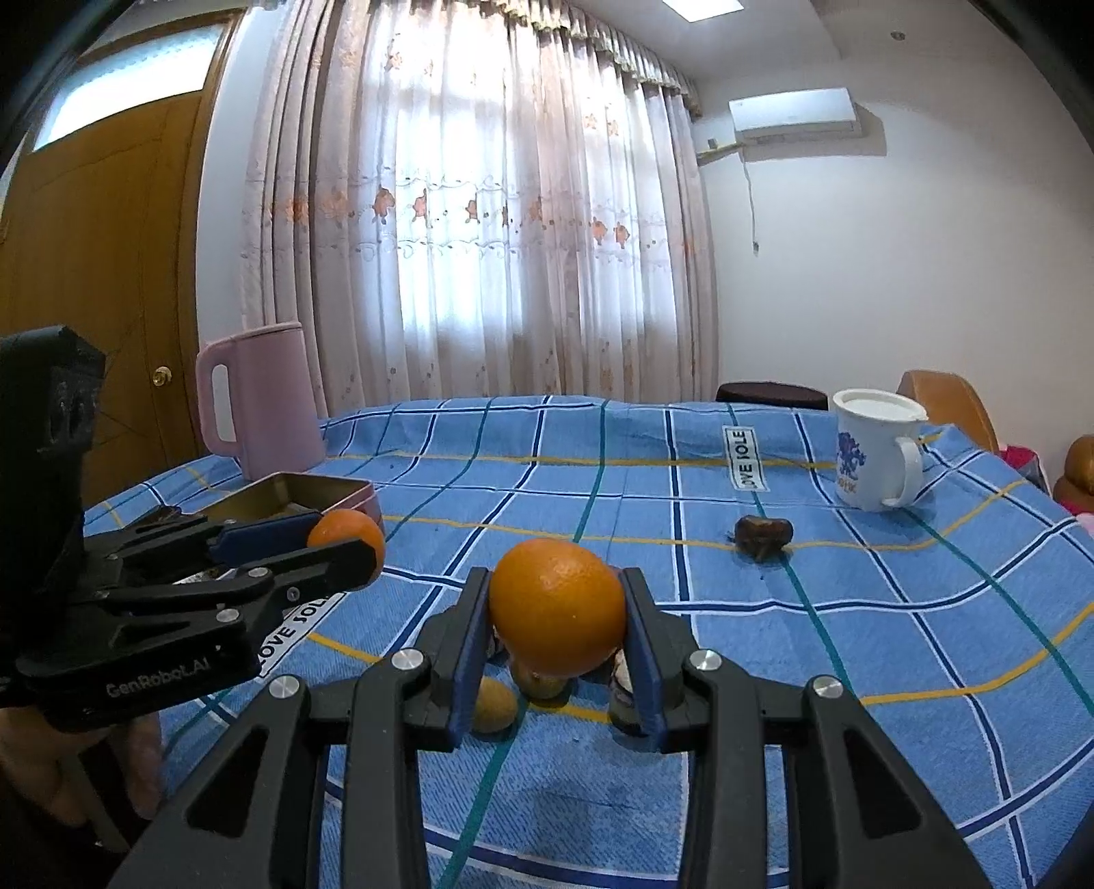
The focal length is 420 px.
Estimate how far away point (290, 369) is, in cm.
49.2
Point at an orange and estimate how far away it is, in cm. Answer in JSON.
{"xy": [556, 600], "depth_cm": 9.6}
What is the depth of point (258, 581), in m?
0.100
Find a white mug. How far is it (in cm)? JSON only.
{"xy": [879, 461], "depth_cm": 28.4}
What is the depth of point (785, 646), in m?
0.174
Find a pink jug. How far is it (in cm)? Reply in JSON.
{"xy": [275, 418], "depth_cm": 48.6}
